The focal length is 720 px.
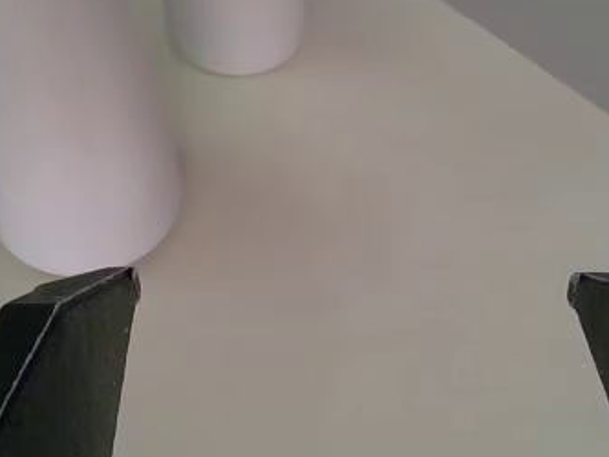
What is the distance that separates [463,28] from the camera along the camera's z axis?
1.435ft

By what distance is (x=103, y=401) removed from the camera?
0.290 ft

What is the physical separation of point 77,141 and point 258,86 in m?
0.161

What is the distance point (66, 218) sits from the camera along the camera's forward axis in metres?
0.262

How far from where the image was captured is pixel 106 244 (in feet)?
0.907

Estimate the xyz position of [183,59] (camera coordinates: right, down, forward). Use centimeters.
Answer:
(-6.5, -9.2, 38.8)

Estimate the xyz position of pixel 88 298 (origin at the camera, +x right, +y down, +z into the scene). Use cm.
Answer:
(-2.5, 0.8, 8.5)

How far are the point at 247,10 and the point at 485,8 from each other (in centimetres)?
17.9

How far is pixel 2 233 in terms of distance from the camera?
292 millimetres

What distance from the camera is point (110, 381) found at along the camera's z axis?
0.091 metres

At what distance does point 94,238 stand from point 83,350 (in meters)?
0.199

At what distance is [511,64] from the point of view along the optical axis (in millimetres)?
421

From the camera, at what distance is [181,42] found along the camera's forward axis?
377mm

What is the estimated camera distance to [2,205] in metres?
0.275

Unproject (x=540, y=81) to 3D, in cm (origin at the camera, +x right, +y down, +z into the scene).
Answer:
(13.6, -8.5, 41.5)

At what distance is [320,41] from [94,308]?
0.354 meters
